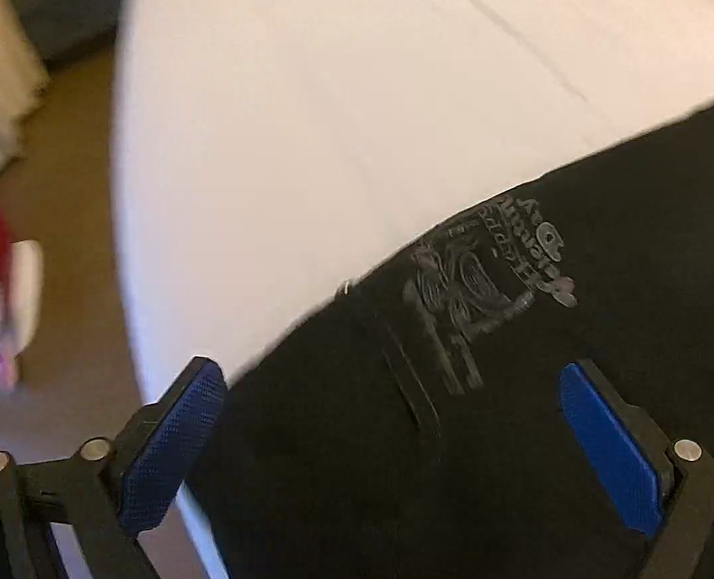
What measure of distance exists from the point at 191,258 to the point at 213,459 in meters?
0.110

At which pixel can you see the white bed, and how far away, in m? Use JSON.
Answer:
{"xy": [338, 49], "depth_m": 0.290}

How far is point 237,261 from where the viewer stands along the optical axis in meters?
0.220

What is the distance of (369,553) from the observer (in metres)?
0.157

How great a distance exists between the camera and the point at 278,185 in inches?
9.38

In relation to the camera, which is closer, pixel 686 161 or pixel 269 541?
pixel 269 541

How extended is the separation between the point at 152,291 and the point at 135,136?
13.4cm

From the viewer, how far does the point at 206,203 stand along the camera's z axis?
0.235 metres

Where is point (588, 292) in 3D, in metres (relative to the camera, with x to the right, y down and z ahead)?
(0.122, 0.004, 0.196)

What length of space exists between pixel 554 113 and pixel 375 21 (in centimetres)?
17.4

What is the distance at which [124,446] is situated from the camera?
0.073 metres

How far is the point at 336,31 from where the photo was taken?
0.987 ft

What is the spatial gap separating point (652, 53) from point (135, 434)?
0.513 meters

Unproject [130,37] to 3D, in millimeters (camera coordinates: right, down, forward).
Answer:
(-247, -255, 329)

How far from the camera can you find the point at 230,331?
20.4 centimetres

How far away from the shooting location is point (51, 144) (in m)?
0.937

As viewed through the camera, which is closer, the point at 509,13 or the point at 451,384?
the point at 451,384

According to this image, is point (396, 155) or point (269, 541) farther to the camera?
point (396, 155)
